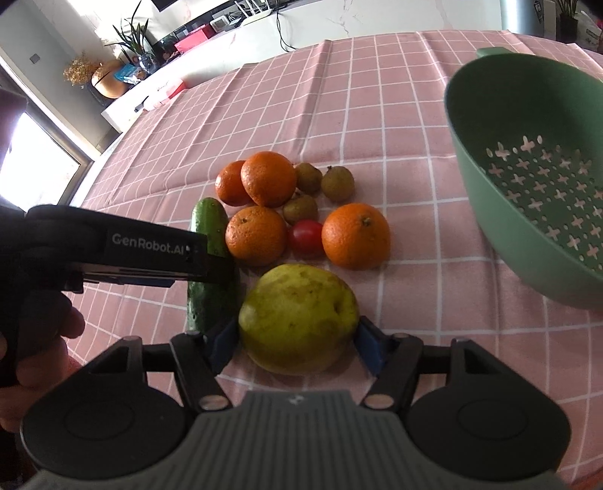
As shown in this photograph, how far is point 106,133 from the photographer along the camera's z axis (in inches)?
82.89

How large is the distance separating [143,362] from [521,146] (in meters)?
0.29

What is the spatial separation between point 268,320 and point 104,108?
2778mm

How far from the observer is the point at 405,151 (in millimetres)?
219

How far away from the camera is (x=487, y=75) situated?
13.4cm

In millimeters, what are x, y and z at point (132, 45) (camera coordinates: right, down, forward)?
(-1206, -1528, 1362)

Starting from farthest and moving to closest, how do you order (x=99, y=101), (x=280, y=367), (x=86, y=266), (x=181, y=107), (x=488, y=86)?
(x=99, y=101) → (x=181, y=107) → (x=488, y=86) → (x=280, y=367) → (x=86, y=266)

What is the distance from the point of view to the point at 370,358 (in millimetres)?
105

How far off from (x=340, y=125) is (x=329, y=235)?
15.4cm

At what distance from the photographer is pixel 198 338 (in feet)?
0.31

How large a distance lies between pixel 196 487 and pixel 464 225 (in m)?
0.20

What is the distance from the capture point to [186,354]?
7.8cm

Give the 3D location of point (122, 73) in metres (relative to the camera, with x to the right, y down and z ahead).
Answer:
(-1.367, -1.411, 1.549)

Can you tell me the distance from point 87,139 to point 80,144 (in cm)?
8.7

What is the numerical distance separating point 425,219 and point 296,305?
123mm

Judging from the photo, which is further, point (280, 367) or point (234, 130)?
point (234, 130)

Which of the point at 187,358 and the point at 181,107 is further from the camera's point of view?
the point at 181,107

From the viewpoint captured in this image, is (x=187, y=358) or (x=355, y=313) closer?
(x=187, y=358)

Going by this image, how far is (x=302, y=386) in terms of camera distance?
6.45 inches

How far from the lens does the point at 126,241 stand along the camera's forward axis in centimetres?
8.4

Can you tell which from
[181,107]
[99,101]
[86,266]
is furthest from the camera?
[99,101]

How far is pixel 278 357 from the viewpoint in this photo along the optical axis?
0.11 meters

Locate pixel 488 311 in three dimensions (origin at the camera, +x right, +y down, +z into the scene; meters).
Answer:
(0.115, 0.034, 0.139)
